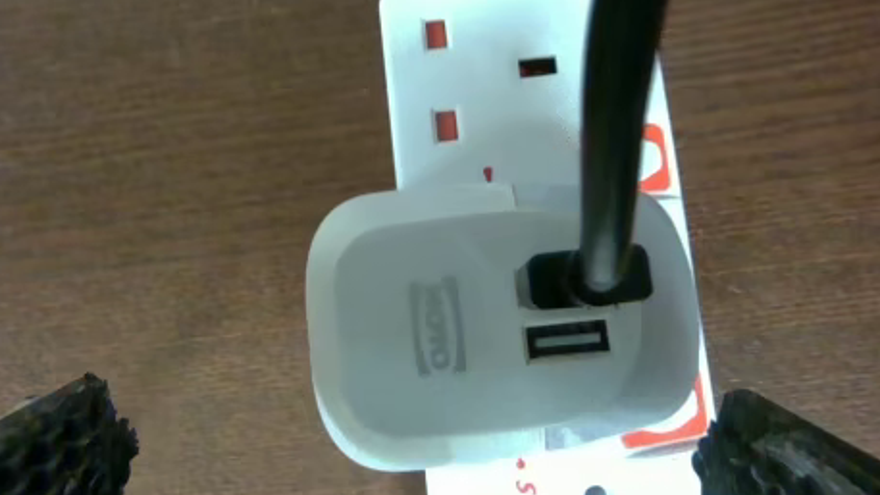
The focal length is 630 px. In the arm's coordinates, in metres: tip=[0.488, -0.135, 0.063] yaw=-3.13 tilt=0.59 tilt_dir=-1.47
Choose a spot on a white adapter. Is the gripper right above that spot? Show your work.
White adapter: pixel (461, 370)
Where the gripper would land: (424, 397)
Offset right in the picture ~ 0.007 m
Offset up in the picture ~ 0.005 m
Picture right, in the arm's axes = (cos(yaw), sin(yaw)) = (cos(-3.13), sin(-3.13)) = (-1.000, -0.012)
Picture up, in the arm's axes = (-sin(yaw), cos(yaw)) = (0.012, -1.000)
Move = offset right * picture right + offset up * picture up = 0.007 * (-1.000, -0.012) + 0.005 * (0.012, -1.000) = (-0.007, -0.005) m
Goal = tip + move = (0.488, -0.135) + (-0.007, -0.005) = (0.481, -0.140) m
Distance to move = sqrt((-0.007)**2 + (-0.005)**2) = 0.009 m
Lined up (within 0.02 m)? 0.009 < 0.02, so yes
